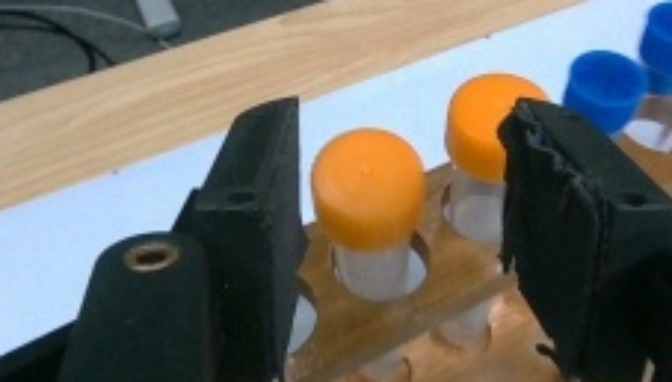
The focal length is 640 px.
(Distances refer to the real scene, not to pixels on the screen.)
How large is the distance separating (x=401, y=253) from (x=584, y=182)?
0.056 m

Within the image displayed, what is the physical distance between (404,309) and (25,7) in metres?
1.542

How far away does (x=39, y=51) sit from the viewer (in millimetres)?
1328

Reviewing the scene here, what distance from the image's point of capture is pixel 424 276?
0.491 ft

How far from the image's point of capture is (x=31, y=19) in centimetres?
140.2

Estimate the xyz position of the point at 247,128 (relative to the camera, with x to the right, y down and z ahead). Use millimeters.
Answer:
(-13, -9, 95)

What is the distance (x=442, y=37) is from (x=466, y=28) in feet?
0.056

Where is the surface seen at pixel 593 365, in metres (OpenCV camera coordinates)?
(0.032, 0.021, 0.080)

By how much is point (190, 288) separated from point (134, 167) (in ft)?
0.775

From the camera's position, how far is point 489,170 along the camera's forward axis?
126mm

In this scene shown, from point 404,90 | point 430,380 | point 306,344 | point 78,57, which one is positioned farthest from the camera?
point 78,57

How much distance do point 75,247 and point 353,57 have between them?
0.179 m

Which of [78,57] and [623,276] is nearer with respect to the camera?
[623,276]

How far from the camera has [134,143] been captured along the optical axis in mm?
321

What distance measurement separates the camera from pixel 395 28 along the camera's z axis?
1.231 feet

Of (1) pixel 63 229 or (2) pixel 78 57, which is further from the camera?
(2) pixel 78 57

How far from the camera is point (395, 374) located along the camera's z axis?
0.680 ft

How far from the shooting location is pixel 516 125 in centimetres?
9.7

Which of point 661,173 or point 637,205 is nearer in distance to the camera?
point 637,205

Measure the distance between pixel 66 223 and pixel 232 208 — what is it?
0.219 metres

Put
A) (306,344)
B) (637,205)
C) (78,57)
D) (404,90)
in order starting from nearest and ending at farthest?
(637,205)
(306,344)
(404,90)
(78,57)

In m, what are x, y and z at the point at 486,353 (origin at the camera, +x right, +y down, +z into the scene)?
(0.049, 0.052, 0.211)

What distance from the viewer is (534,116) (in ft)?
0.312
